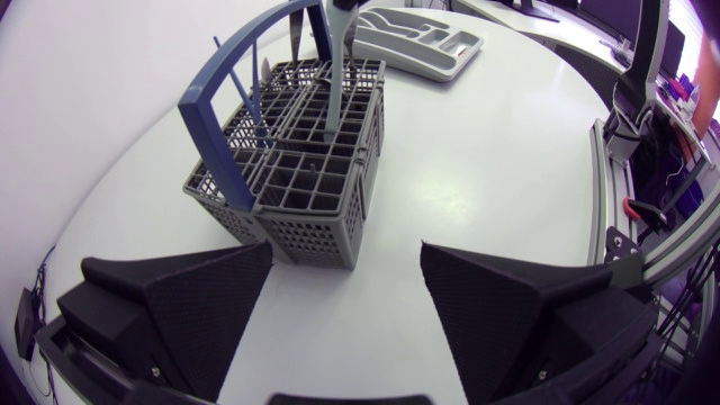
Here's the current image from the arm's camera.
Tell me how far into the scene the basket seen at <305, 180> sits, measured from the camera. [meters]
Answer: 0.182 m
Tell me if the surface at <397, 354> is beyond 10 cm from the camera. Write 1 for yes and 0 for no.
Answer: 1
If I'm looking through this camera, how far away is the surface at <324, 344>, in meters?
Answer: 0.212 m
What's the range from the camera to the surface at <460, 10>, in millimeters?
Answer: 1074 mm
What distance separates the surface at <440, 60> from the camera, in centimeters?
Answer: 46.9 cm
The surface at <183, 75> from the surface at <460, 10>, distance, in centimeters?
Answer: 136.5 cm
